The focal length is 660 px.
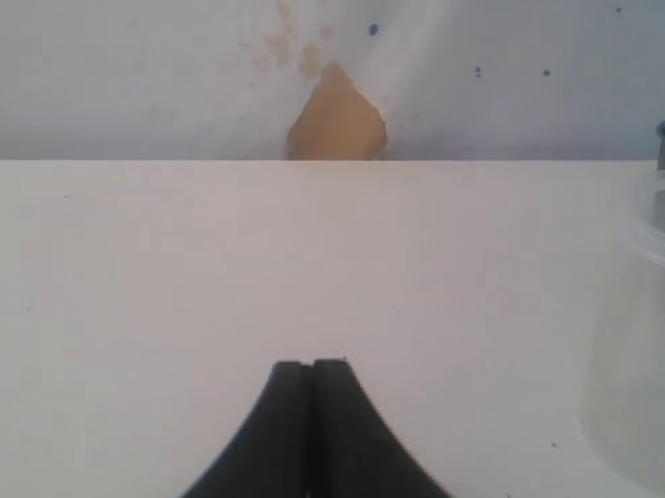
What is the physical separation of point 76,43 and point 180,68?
0.366 feet

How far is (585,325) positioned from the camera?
475mm

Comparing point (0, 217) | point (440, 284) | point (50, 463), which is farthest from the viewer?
point (0, 217)

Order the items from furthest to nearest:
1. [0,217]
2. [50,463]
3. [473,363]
[0,217], [473,363], [50,463]

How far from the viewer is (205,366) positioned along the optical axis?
1.393ft

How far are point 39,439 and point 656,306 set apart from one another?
32.2 cm

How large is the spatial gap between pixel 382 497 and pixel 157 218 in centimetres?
56.3

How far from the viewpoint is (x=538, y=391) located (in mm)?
412

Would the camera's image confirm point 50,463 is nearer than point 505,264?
Yes

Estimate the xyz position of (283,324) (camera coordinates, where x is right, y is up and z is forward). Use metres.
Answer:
(-0.034, -0.052, 0.466)

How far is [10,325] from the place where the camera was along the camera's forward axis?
18.05 inches

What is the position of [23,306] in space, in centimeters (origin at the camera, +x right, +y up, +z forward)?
(-22.4, -4.2, 47.9)

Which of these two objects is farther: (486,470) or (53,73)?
(53,73)

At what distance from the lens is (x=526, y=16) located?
698 millimetres

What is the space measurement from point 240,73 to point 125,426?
44.8 cm

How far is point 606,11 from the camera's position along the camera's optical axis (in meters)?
0.698

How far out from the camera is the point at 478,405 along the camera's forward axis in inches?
15.76

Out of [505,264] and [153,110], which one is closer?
[505,264]

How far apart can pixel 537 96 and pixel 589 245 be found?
0.759 feet

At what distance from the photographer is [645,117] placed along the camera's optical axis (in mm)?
756

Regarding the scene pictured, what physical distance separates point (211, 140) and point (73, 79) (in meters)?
0.162

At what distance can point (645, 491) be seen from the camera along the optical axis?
35.1 centimetres

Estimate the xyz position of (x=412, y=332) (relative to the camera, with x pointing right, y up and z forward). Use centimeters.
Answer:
(5.4, -5.7, 46.1)
